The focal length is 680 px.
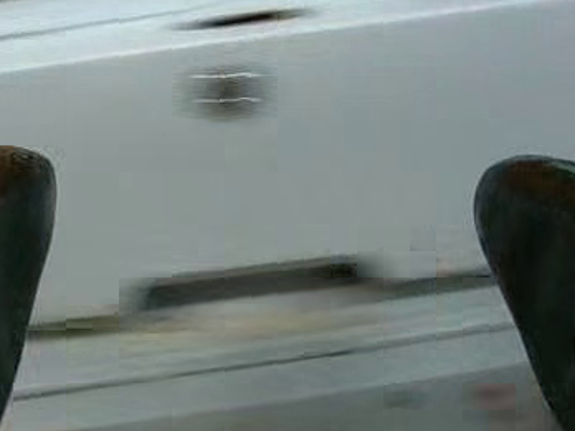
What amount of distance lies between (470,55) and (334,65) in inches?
2.15

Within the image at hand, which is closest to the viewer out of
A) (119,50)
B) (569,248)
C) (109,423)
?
(569,248)

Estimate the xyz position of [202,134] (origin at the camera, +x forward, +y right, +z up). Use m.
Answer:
(0.280, -0.036, 0.034)

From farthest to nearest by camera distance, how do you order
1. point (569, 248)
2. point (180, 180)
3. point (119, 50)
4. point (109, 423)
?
point (109, 423) → point (180, 180) → point (119, 50) → point (569, 248)

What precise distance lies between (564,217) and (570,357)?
0.054 ft

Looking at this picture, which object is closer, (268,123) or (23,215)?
(23,215)

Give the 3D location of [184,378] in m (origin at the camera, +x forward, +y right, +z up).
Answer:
(0.454, -0.069, -0.107)

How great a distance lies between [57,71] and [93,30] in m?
0.021

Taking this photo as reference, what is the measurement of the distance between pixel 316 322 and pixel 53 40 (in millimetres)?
239

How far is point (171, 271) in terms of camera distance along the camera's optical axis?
1.140 ft

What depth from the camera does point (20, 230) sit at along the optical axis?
0.082 meters

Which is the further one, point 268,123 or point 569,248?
point 268,123

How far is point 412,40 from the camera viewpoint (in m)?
0.261

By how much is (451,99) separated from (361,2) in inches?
2.42

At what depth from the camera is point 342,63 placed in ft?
0.867

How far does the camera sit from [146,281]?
1.168 ft

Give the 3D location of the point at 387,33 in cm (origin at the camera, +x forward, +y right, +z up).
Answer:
(25.7, 3.8, 7.0)

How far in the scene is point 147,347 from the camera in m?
0.432

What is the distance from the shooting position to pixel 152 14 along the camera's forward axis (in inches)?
9.78

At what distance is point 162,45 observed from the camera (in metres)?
0.248

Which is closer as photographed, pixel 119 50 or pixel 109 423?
pixel 119 50

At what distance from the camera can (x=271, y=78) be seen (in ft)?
0.868

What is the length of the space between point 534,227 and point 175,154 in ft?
0.706
